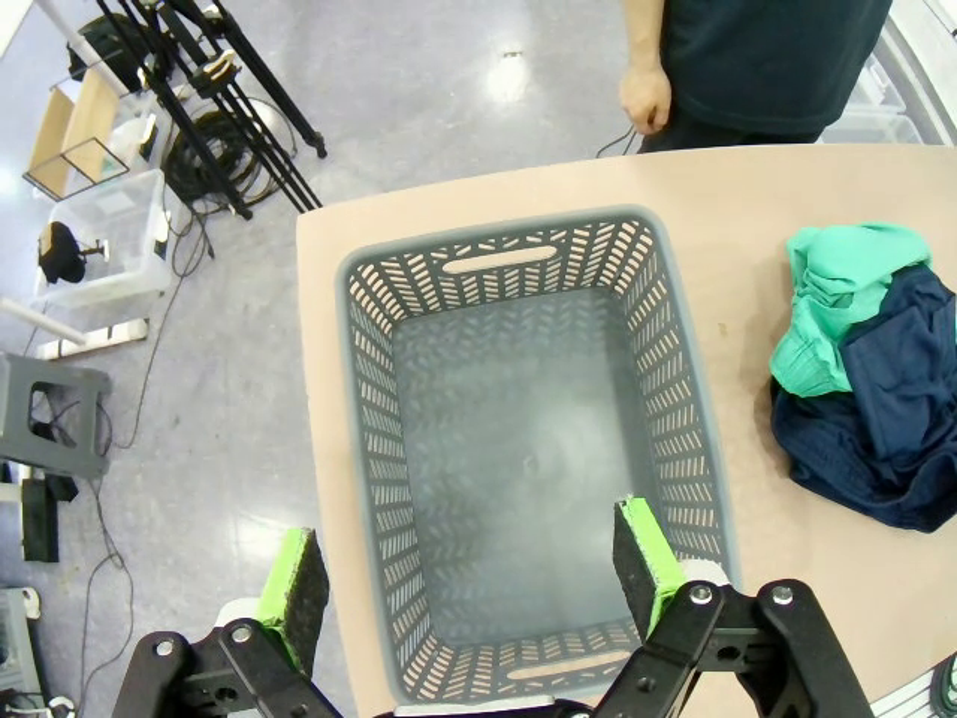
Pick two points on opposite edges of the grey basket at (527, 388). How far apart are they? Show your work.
Physical size: about 22.1 cm
Edges: (364, 482), (715, 435)
Size in the image = sqrt((715 - 364)^2 + (482 - 435)^2) = 354 px
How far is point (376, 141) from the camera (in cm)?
152.1
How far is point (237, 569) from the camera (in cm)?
126.8
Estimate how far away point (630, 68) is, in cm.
66.7
